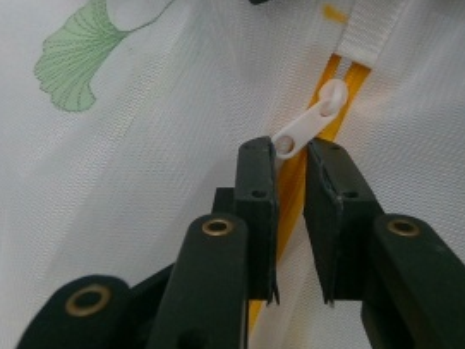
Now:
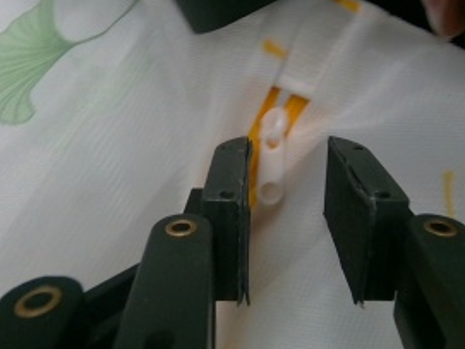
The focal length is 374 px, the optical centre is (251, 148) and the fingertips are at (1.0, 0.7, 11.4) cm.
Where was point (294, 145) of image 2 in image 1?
[354, 118]
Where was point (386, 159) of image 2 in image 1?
[460, 129]
